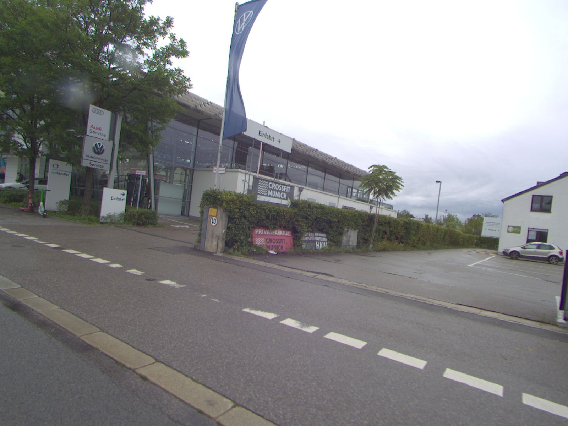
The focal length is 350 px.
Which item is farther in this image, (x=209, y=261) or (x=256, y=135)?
(x=256, y=135)

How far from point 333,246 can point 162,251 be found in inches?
295

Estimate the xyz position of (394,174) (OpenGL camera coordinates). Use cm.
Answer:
(595, 200, -1866)

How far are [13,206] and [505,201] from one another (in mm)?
35892

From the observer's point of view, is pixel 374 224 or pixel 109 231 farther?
pixel 374 224

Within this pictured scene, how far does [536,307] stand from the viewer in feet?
22.5

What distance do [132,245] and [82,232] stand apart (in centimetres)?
302

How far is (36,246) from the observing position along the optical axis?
8891 millimetres

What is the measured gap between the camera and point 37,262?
708 cm

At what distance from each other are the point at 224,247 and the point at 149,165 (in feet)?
45.9

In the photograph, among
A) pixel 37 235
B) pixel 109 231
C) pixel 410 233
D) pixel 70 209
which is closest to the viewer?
pixel 37 235

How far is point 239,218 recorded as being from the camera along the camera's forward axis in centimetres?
1036

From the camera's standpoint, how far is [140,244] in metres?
10.7

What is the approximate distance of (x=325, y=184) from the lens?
46479 millimetres

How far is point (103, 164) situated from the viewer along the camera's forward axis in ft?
50.0

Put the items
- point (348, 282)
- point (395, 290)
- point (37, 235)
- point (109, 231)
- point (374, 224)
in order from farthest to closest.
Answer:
point (374, 224), point (109, 231), point (37, 235), point (348, 282), point (395, 290)

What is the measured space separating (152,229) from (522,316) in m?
13.7

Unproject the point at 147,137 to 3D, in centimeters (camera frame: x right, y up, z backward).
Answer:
(-678, 361, -1785)

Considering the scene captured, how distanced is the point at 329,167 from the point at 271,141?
2595cm

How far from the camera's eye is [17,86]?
1546cm

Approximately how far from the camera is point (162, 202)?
75.6 ft

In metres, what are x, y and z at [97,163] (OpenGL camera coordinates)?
(-7.80, 2.00, -15.03)

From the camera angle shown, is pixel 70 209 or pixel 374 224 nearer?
pixel 70 209
